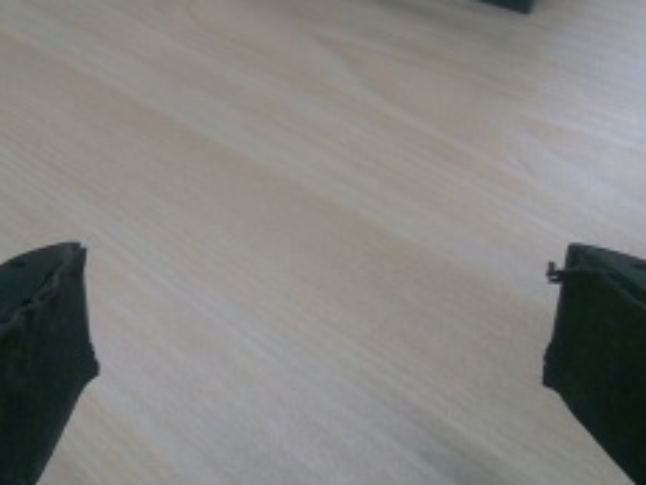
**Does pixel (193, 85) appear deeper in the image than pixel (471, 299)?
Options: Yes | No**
Yes

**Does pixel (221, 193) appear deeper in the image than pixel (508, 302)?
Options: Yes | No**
Yes

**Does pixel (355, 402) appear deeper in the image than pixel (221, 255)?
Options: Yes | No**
No

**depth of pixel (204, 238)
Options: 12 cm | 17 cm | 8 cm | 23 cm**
17 cm

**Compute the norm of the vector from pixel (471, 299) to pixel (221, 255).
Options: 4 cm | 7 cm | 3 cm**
7 cm

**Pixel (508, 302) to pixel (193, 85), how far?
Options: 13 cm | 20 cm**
13 cm

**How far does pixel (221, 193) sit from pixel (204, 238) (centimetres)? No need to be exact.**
2 cm

